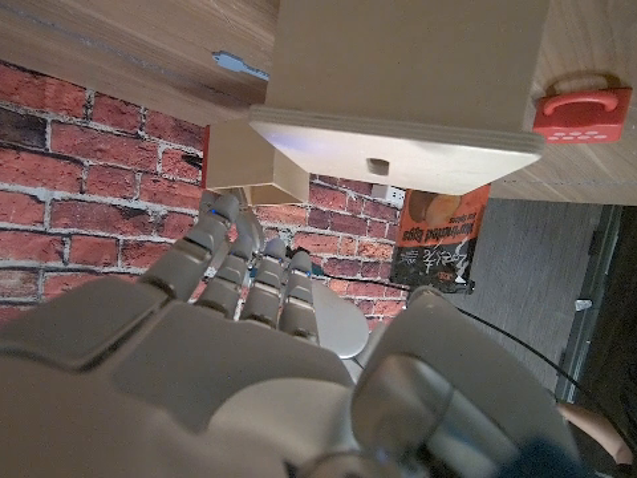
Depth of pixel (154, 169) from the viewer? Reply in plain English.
Pixel (154, 169) has a depth from the camera of 26.4 in.
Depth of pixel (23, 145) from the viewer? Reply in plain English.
Pixel (23, 145) has a depth from the camera of 20.6 in.
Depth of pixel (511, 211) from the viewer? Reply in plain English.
Pixel (511, 211) has a depth from the camera of 92.4 in.
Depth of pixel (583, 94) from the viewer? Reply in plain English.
Pixel (583, 94) has a depth from the camera of 11.3 in.
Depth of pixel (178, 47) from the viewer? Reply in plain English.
Pixel (178, 47) has a depth from the camera of 13.7 in.
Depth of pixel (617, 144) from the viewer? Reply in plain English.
Pixel (617, 144) has a depth from the camera of 16.2 in.
